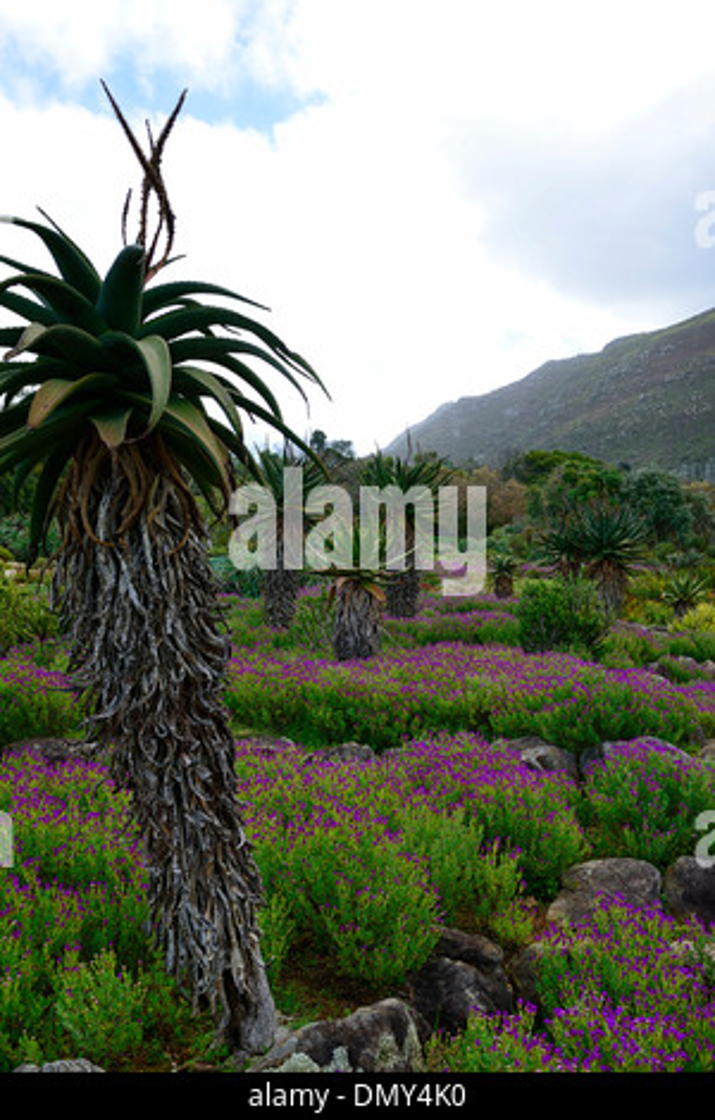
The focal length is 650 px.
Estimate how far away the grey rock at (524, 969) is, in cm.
382.5
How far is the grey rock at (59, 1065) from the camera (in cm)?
256.9
